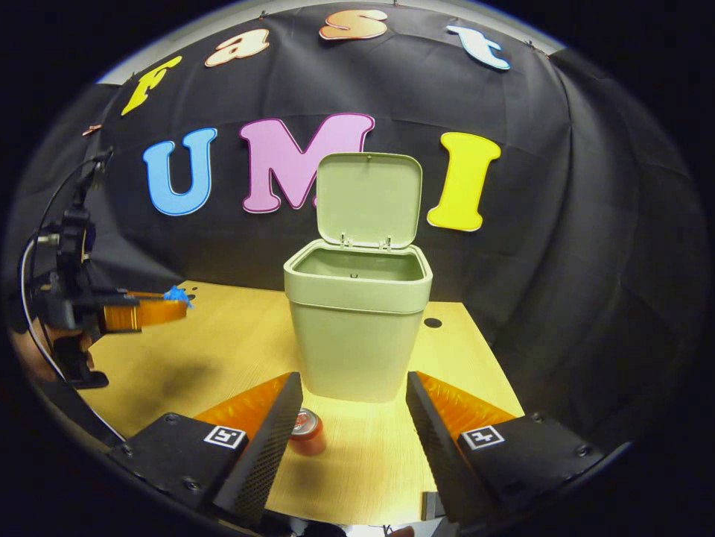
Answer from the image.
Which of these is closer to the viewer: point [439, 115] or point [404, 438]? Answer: Point [404, 438] is in front.
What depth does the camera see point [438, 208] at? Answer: Point [438, 208] sits about 561 millimetres away.
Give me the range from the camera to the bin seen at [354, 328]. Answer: 288 millimetres from the camera.
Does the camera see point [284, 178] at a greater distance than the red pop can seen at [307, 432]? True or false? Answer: true
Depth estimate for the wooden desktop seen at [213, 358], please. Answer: Maybe 430 millimetres.
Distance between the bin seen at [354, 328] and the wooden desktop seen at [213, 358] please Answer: 376 millimetres or so.
